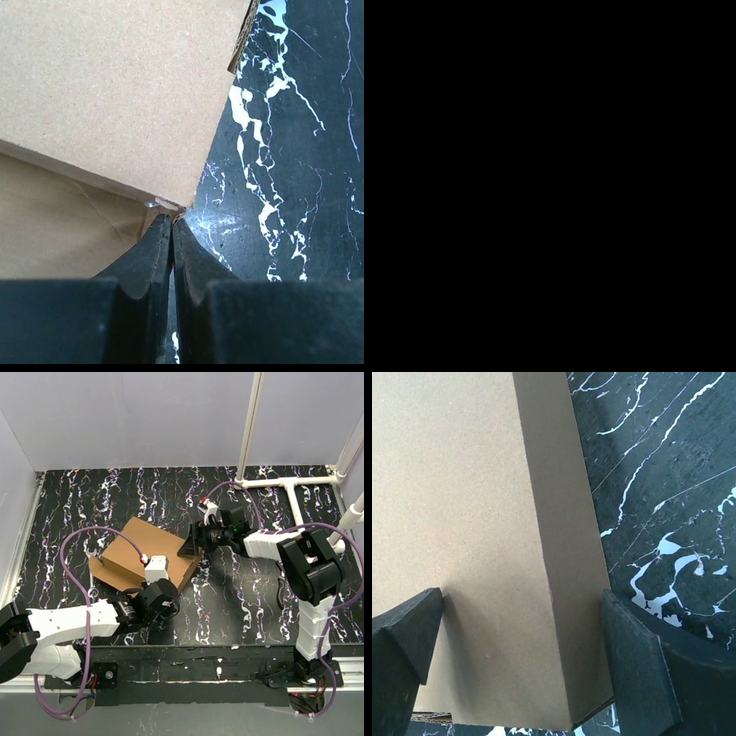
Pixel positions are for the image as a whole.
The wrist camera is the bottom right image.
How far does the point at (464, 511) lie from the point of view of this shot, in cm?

14.3cm.

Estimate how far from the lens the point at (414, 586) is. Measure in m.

0.161m.

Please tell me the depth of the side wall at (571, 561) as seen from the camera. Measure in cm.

13.5cm.

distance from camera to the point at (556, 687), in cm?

11.6cm.

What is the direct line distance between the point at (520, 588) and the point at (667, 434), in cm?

10.2cm.

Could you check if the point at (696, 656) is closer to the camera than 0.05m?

Nope.

